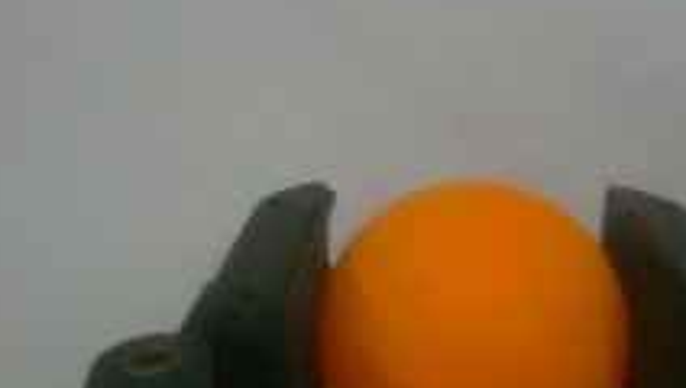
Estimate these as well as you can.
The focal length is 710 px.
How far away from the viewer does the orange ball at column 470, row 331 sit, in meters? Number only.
0.070
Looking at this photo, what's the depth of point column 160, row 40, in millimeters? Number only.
160
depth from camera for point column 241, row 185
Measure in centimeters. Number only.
13.8
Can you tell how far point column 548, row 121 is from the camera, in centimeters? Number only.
13.8
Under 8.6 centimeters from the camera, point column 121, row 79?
no
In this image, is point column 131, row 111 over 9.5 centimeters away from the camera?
yes
